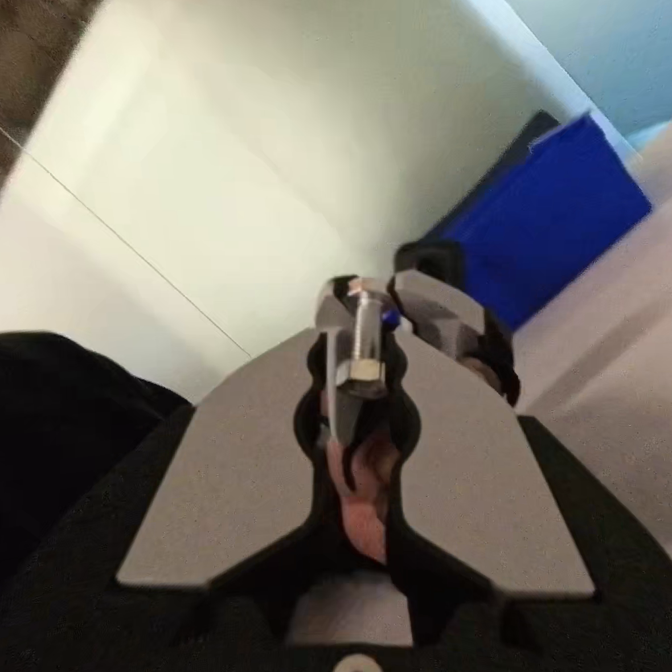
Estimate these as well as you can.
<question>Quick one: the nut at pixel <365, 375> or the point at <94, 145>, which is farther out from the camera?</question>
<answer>point at <94, 145></answer>
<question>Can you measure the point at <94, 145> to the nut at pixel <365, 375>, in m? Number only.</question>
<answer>1.596</answer>
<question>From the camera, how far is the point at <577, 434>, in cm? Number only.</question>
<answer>24.0</answer>
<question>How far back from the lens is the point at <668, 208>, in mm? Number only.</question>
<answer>366</answer>
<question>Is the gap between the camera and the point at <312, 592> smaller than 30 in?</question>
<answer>Yes.</answer>
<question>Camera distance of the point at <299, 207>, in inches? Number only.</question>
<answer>55.5</answer>
